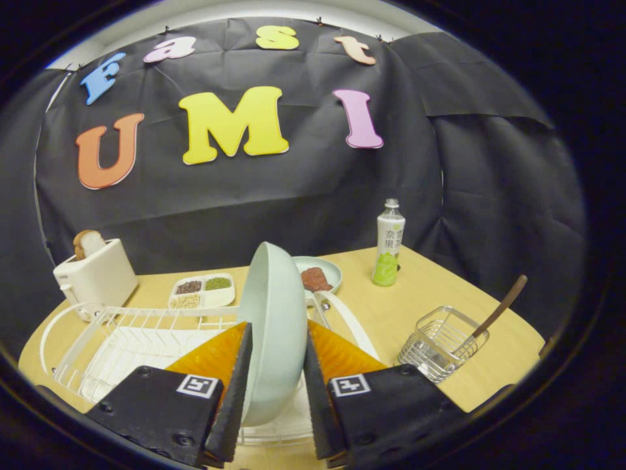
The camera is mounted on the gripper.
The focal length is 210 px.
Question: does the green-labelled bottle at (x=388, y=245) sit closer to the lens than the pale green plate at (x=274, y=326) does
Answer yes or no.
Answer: No.

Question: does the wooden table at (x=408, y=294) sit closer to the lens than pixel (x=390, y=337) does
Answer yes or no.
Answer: No.

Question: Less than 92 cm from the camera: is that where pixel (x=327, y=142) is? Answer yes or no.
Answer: Yes.

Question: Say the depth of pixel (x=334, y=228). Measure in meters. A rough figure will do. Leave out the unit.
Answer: 0.75

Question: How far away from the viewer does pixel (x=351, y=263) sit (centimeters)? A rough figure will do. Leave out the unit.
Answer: 61

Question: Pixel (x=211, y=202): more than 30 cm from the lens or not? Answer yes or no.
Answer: Yes.

